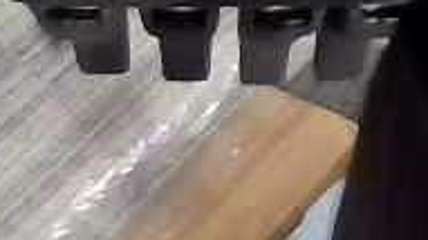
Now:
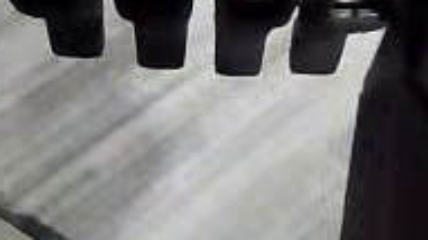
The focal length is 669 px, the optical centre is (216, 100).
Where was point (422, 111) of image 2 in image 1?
on the gripper
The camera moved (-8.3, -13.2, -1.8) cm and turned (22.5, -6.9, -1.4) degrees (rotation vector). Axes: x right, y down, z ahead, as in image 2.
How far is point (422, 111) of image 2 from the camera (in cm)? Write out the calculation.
Match in image 1: it moves with the camera, so can't triangulate
Estimated depth ~ 5.8 cm
